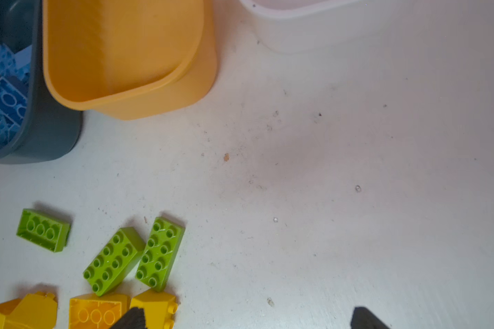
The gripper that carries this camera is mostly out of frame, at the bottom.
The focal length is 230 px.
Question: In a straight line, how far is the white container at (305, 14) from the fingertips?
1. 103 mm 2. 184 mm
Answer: 2. 184 mm

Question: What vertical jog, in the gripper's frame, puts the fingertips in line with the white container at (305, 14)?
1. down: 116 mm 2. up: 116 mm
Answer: 2. up: 116 mm

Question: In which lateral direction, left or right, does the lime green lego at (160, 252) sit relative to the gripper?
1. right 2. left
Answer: 2. left

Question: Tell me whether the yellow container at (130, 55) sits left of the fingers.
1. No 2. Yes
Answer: 2. Yes

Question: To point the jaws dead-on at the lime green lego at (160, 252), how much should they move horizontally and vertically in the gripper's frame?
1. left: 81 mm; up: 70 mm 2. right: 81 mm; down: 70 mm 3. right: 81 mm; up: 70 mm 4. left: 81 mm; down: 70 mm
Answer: 4. left: 81 mm; down: 70 mm

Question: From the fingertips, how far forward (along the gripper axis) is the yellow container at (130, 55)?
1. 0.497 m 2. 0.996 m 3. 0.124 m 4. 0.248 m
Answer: 4. 0.248 m

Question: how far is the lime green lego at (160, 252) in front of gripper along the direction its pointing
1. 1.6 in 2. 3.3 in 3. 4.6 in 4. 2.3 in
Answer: 3. 4.6 in

